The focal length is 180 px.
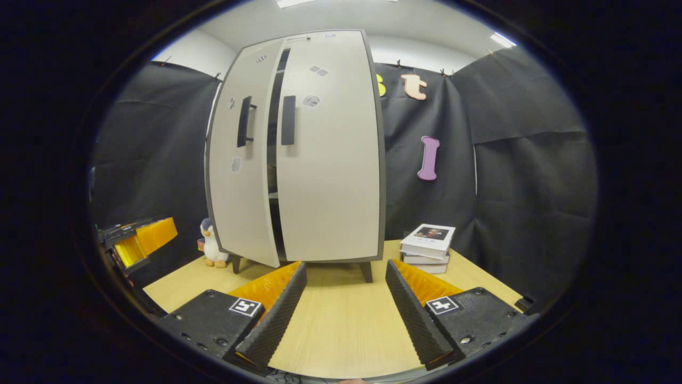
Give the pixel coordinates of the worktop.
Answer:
(346, 326)

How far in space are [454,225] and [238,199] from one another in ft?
3.80

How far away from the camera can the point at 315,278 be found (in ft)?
1.60

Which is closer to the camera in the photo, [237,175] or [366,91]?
[237,175]

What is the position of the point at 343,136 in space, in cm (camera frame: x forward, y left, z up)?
(37.8, -0.3, 15.8)

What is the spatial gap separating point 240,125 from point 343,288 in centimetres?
55.3

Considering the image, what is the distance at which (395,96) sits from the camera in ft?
2.84

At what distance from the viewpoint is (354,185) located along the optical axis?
15.72 inches

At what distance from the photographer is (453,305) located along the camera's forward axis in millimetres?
55

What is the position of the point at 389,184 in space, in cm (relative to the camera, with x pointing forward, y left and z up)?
(93.6, -26.6, 7.3)

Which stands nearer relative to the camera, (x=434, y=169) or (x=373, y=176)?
(x=373, y=176)

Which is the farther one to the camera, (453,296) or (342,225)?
(342,225)

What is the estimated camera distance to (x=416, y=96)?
84.9 cm

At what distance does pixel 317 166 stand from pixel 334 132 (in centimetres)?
9.9

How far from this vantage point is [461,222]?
915 mm

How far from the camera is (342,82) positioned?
354mm

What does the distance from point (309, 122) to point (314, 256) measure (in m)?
0.37

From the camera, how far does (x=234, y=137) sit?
318mm
